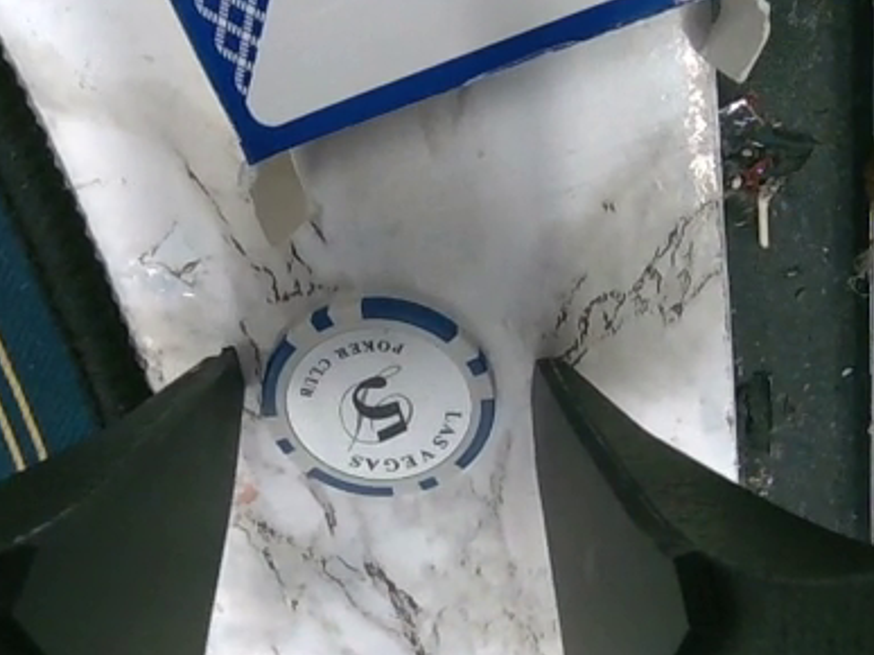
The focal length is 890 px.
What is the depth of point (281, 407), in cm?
15.6
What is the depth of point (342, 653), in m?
0.184
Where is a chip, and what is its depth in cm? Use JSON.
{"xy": [380, 394], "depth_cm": 15.4}
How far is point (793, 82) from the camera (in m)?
0.144
